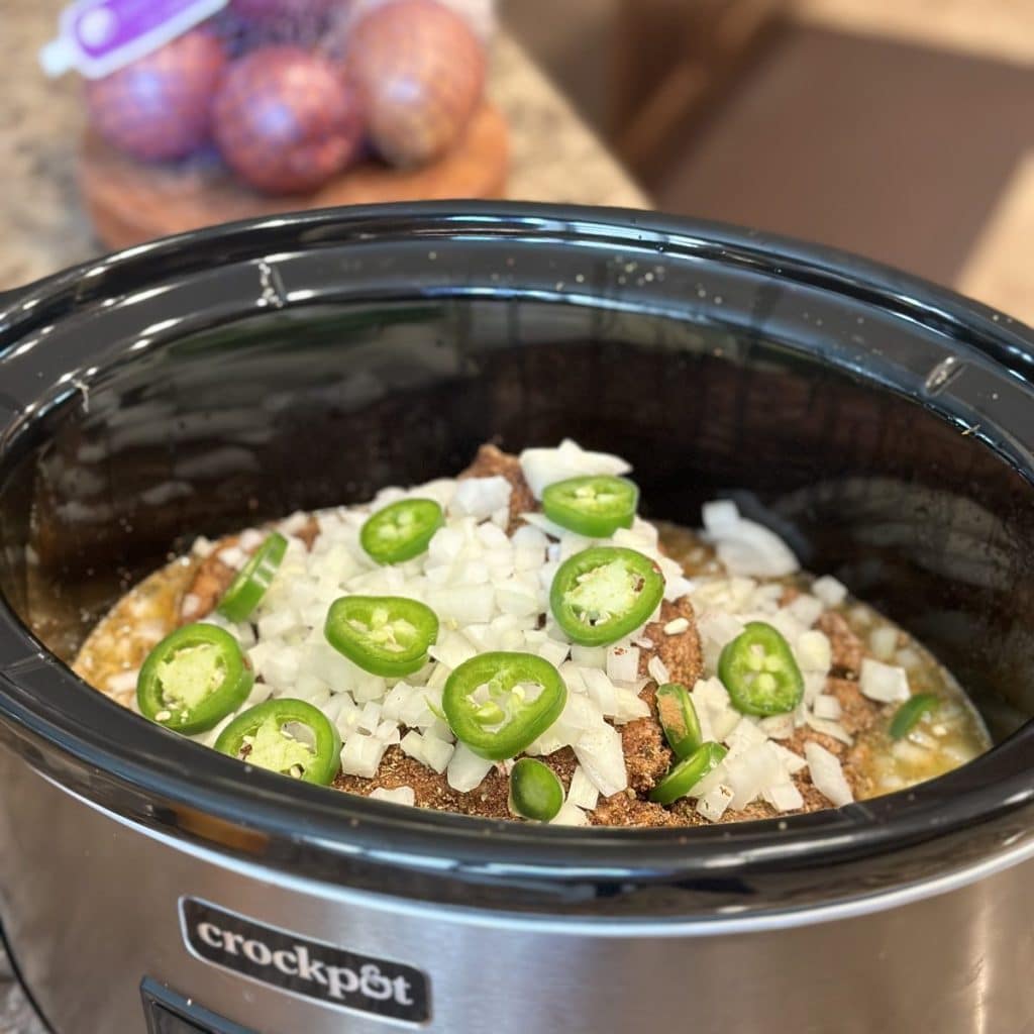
<question>I need to know: is the green pepper slice at (x=286, y=740) over 30 cm from the camera?
(a) No (b) Yes</question>
<answer>(b)</answer>
<question>Give the depth of the surface at (x=648, y=250) relative to the camera.
(a) 109.1 cm (b) 64.0 cm</question>
<answer>(b)</answer>
<question>Quick one: the crockpot brand label at (x=304, y=963) nearer the lens than the chopped white onion at (x=565, y=464)?
(a) Yes (b) No</question>
<answer>(a)</answer>
<question>Tell me which of the surface at (x=251, y=21) and the surface at (x=576, y=260) sits nearer to the lens.
(a) the surface at (x=576, y=260) (b) the surface at (x=251, y=21)</question>
<answer>(a)</answer>
